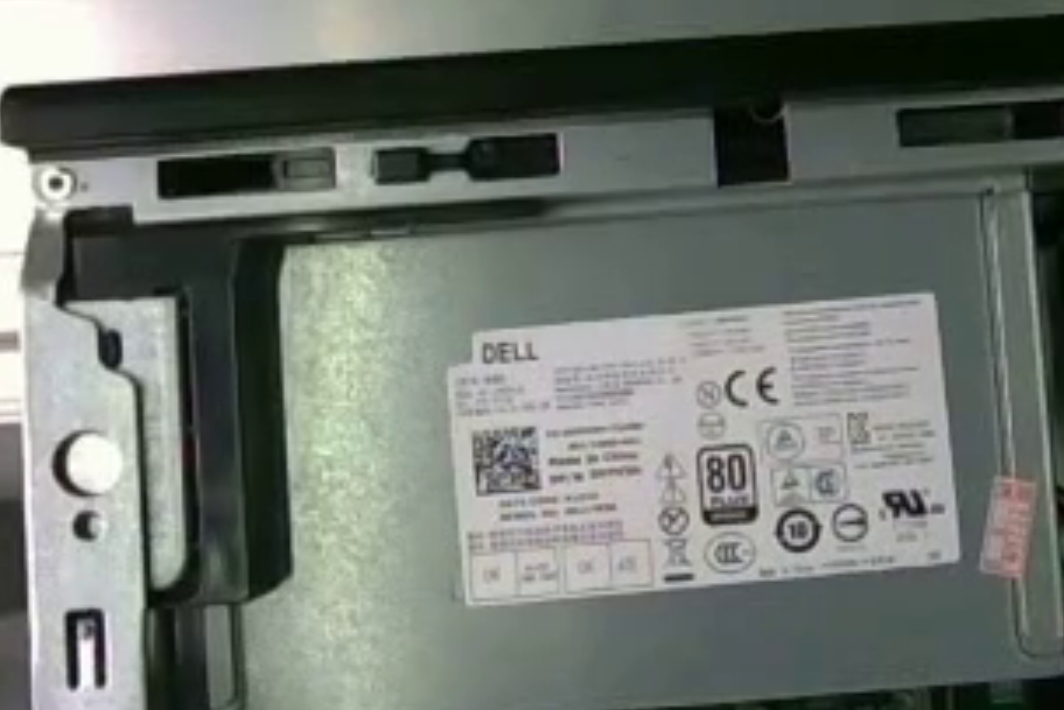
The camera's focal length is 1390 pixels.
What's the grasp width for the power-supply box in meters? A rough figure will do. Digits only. 0.08
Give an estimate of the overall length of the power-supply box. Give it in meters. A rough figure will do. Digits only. 0.12
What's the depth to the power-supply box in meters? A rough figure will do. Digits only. 0.22
